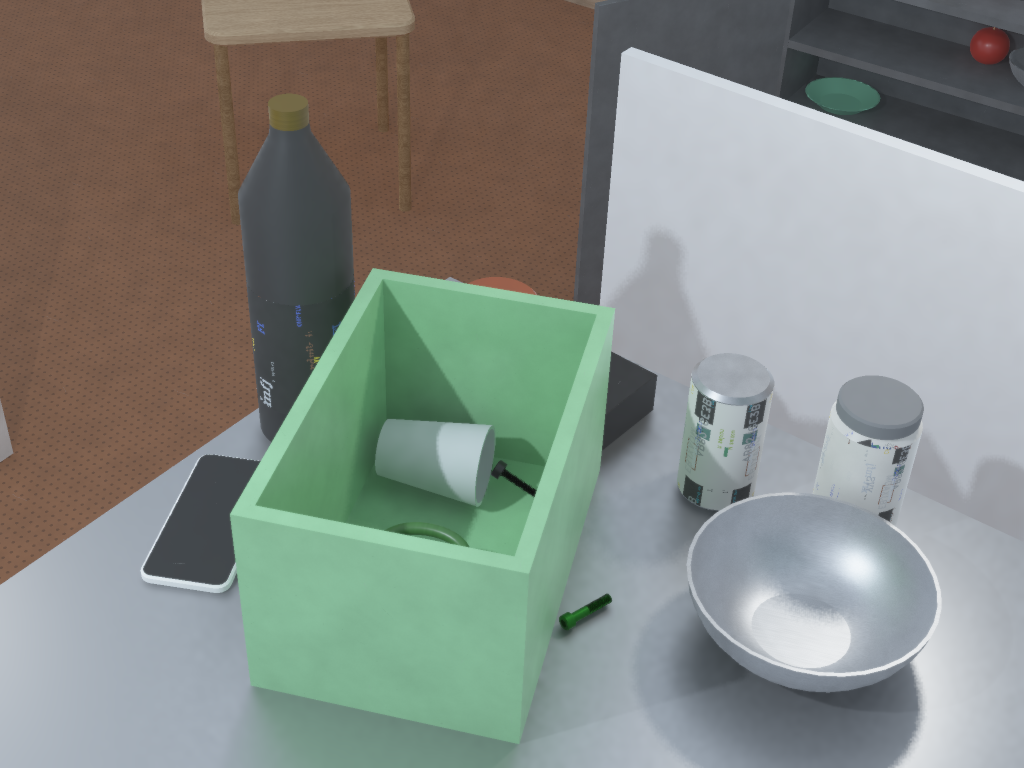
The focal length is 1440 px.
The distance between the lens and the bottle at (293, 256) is 44.0 inches.
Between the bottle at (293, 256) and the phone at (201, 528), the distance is 9.1 inches.
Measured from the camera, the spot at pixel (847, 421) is 43.6 inches away.
